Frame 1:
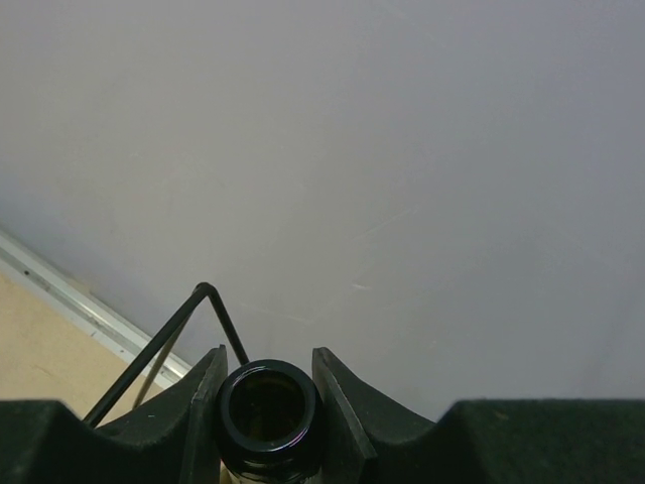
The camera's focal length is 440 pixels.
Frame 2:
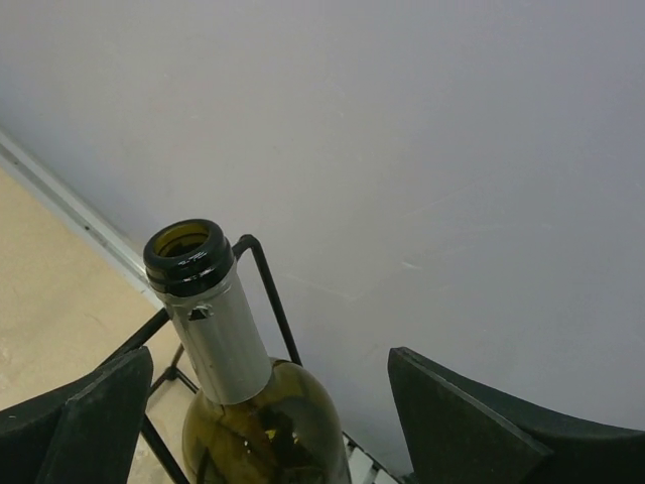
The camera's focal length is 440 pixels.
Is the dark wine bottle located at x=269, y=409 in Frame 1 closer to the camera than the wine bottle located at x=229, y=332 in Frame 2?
yes
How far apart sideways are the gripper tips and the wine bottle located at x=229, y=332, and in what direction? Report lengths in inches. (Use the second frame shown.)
left: 0.6 inches
